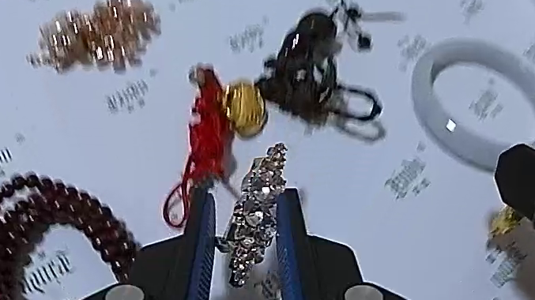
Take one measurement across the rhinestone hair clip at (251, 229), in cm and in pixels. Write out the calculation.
Physical size ≈ 4.5 cm
Edge pixels: (231, 285), (283, 144)
Size in the image = √((283 - 231)² + (285 - 144)²) = 150 px
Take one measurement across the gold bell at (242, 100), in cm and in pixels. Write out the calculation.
Physical size ≈ 2.1 cm
Edge pixels: (234, 81), (256, 135)
Size in the image = √((256 - 234)² + (135 - 81)²) = 58 px
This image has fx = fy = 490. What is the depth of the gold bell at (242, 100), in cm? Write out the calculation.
Depth = focal length × physical size / size in the image = 490 × 2.1 / 58 = 17.7 cm
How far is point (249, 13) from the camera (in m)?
0.22
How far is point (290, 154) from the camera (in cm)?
16.8
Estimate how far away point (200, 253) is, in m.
0.09
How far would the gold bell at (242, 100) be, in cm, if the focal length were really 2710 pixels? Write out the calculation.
Depth = focal length × physical size / size in the image = 2710 × 2.1 / 58 = 98.1 cm
